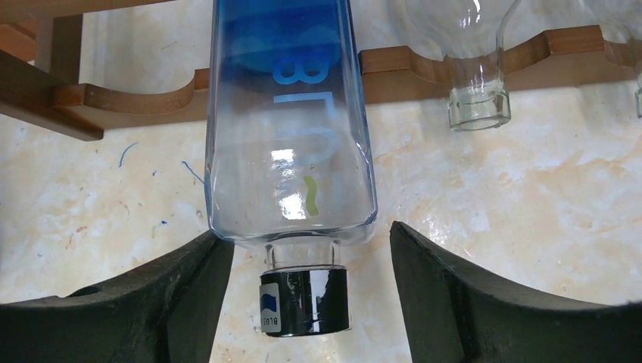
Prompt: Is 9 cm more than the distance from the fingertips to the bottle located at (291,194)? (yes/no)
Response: Yes

